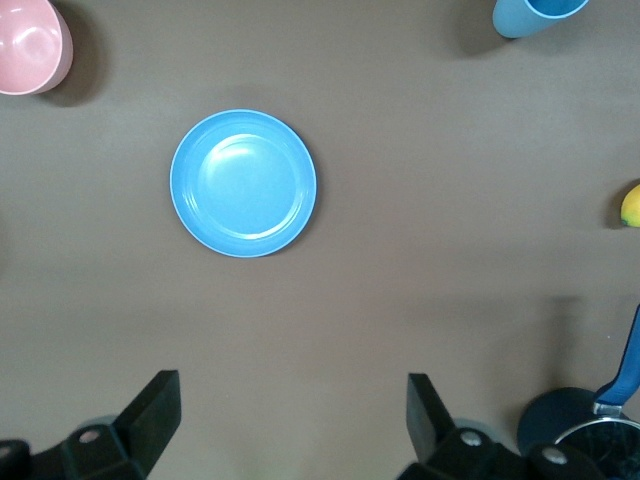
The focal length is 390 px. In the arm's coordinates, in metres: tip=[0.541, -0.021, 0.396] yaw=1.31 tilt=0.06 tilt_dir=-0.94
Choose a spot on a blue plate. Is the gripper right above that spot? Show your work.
Blue plate: pixel (244, 183)
Spot straight below the gripper: (323, 237)
Gap right in the image ≈ -0.109 m
Gap up in the image ≈ 0.079 m
Image right, in the arm's axes = (cos(yaw), sin(yaw)) = (cos(1.31), sin(1.31)) = (0.258, 0.966)
Image up, in the arm's axes = (-sin(yaw), cos(yaw)) = (-0.966, 0.258)
Move = gap right * image right + gap up * image up = -0.109 * (0.258, 0.966) + 0.079 * (-0.966, 0.258) = (-0.104, -0.085) m
New position = tip + move = (0.541, -0.021) + (-0.104, -0.085) = (0.437, -0.106) m
Distance to move = sqrt((-0.104)^2 + (-0.085)^2) = 0.134 m
Lined up (within 0.02 m)? 0.134 >= 0.02, so no
